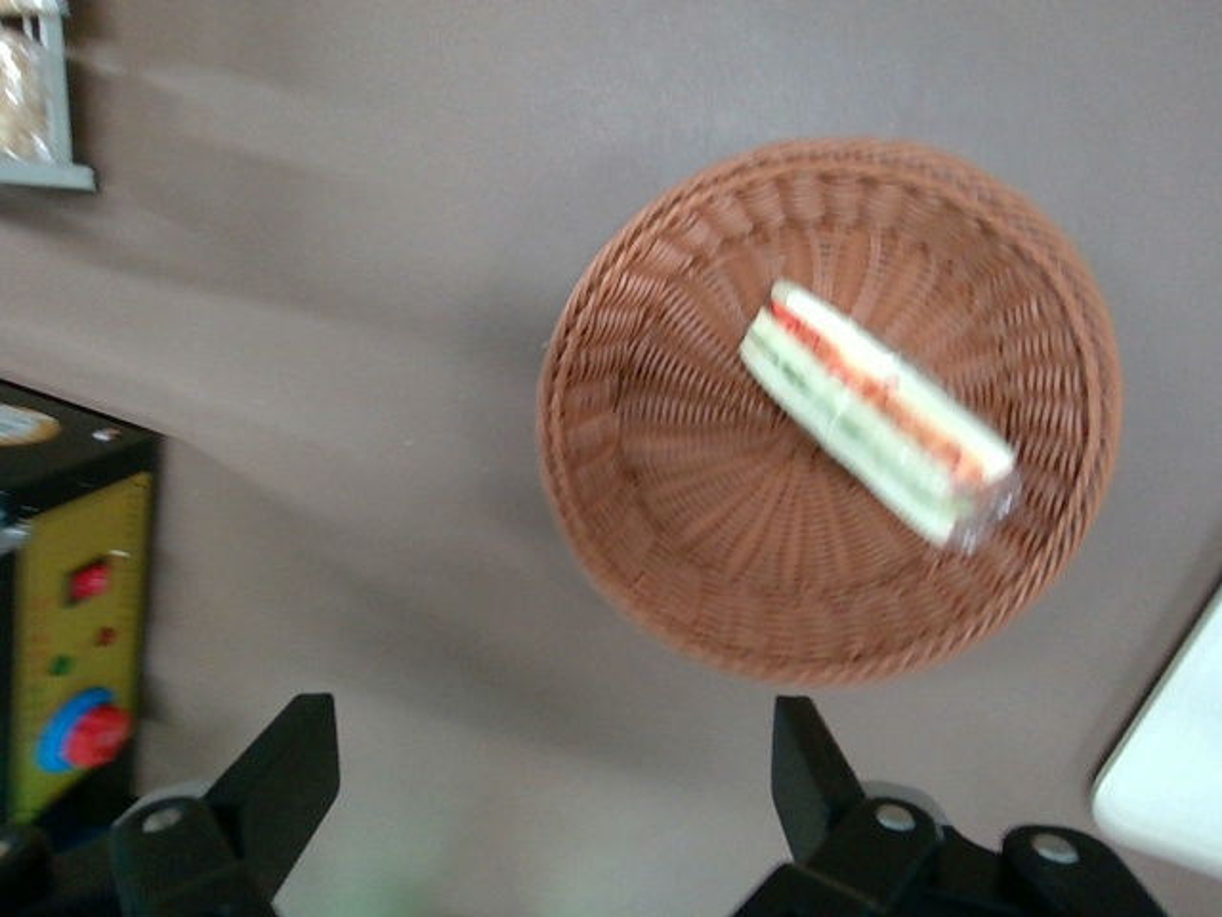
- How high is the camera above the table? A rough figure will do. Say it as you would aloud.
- Forty-four centimetres
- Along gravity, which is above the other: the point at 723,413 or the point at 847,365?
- The point at 847,365
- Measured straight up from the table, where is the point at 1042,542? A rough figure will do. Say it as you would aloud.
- Five centimetres
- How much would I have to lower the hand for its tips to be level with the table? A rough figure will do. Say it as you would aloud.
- Thirty centimetres
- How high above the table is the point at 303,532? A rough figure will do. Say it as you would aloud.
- Zero centimetres
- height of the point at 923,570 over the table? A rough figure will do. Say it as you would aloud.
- Two centimetres
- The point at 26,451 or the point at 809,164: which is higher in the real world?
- The point at 26,451
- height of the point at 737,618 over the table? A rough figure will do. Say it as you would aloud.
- Three centimetres
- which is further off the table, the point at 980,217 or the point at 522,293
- The point at 980,217
